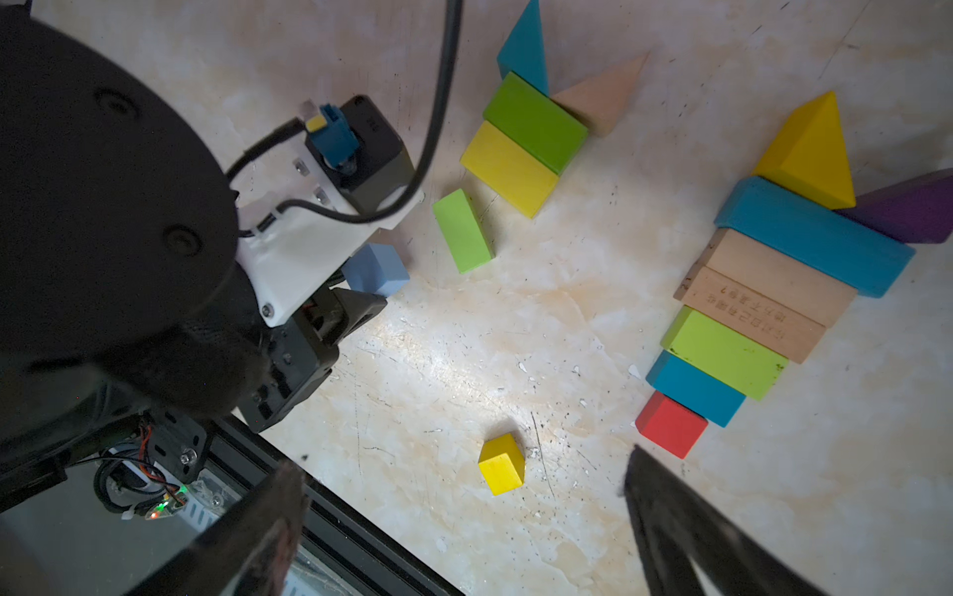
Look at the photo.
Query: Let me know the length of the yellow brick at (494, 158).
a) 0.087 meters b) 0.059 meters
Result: b)
